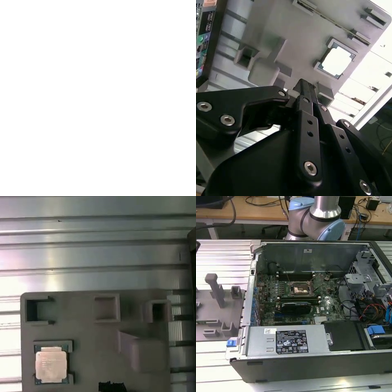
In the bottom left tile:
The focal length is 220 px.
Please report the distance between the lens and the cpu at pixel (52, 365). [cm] About 30.2 cm.
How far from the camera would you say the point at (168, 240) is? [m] About 0.350 m.
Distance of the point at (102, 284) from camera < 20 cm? No.
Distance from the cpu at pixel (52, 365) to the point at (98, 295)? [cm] About 11.7 cm.
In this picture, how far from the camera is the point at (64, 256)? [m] About 0.339 m.
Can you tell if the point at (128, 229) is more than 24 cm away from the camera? Yes.
